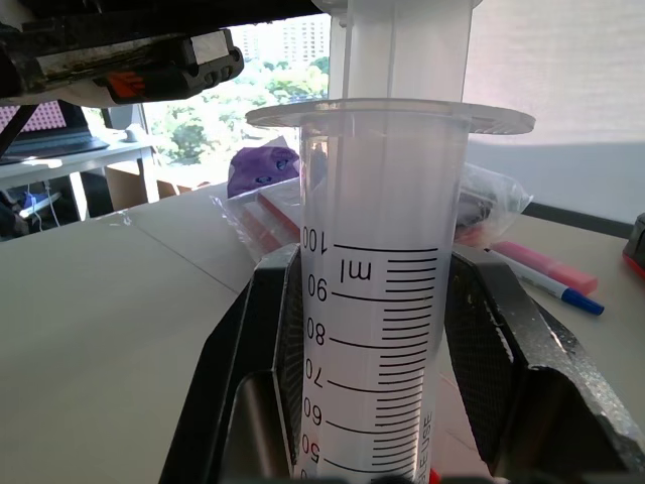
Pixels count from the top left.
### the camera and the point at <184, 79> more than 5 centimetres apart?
yes

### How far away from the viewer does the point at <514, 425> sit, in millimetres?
About 63 millimetres from the camera.

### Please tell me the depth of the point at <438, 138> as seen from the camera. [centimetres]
About 7.7 centimetres.

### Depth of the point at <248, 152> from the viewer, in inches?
The depth is 24.2 inches.

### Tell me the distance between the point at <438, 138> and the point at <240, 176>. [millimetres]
approx 561 millimetres

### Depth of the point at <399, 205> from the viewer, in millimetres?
It's about 78 millimetres away.

